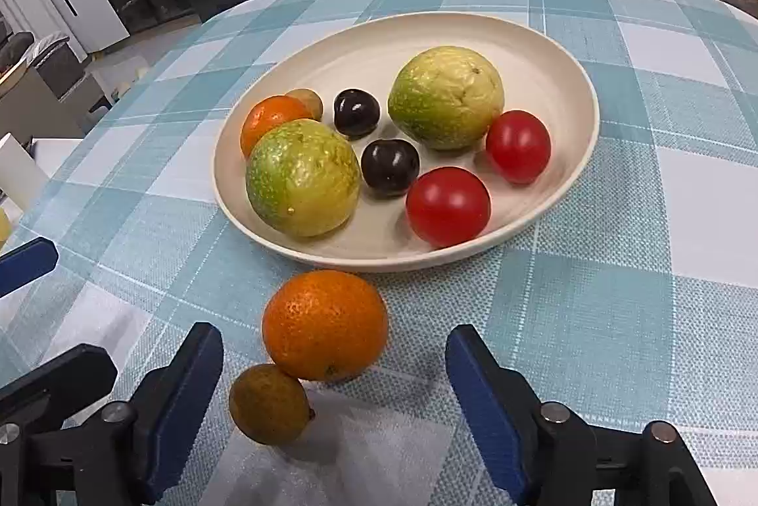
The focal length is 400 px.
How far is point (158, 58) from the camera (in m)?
1.996
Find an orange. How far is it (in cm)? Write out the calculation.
Position in the image: (326, 318)
Edge pixels: (261, 325), (387, 325)
Apparent span = 387 - 261 = 126 px
Physical span ≈ 3.9 cm
Depth = focal length × physical span / apparent span = 400 × 3.9 / 126 = 12.4 cm
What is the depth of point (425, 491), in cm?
10.7
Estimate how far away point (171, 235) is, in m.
0.223
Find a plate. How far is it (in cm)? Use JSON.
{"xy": [542, 75], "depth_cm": 18.8}
